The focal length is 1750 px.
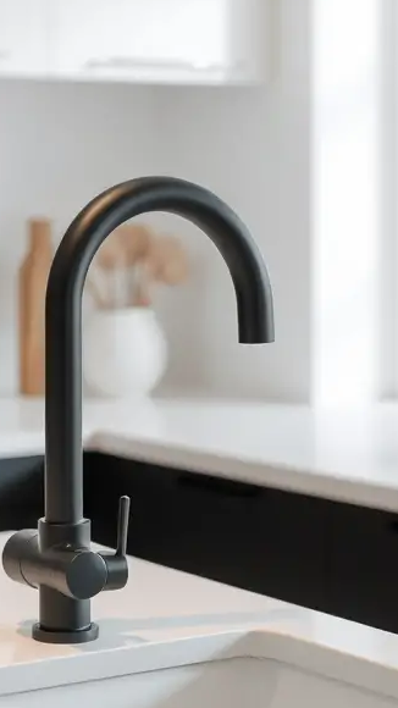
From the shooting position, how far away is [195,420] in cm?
348

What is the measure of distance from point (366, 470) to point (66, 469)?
137cm

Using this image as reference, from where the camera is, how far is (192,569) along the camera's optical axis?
10.3 ft

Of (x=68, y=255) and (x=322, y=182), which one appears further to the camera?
(x=322, y=182)

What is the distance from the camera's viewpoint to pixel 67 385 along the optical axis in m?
1.49

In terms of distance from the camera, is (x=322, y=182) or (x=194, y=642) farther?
(x=322, y=182)

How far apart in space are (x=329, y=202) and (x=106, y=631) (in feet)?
7.57

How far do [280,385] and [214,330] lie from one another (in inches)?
11.6

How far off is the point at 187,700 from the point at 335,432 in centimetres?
175

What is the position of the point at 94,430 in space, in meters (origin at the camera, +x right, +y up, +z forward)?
(-0.20, -0.14, 3.33)

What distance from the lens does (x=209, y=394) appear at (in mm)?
3960

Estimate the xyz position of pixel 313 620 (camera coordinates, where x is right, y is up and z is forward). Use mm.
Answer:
(105, -245, 1621)

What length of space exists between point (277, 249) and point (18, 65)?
723mm

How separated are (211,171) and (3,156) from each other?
479 millimetres

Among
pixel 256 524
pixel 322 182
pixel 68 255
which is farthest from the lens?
pixel 322 182

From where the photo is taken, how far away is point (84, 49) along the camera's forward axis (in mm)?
3566

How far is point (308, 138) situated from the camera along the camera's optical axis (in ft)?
12.3

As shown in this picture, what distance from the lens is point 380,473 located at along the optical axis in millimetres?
2774

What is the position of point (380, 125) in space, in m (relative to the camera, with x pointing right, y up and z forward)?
(0.40, 0.51, 3.87)

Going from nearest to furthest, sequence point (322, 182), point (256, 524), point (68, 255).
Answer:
point (68, 255), point (256, 524), point (322, 182)

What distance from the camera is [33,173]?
158 inches

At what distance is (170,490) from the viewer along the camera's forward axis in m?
3.18
